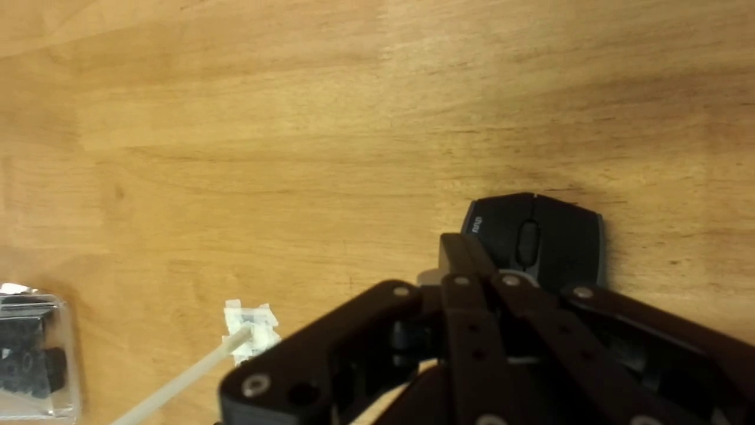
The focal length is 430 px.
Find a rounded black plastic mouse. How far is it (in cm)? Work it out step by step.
Pixel: (564, 238)
Edge pixels: (465, 219), (607, 263)
Size in the image = sqrt((607 - 465)^2 + (263 - 219)^2) = 149 px
Actual size: about 6.2 cm
Depth = focal length * actual size / size in the image = 430 * 6.2 / 149 = 17.9 cm
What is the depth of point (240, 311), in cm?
28.0
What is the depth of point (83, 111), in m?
0.316
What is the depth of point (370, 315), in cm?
10.9
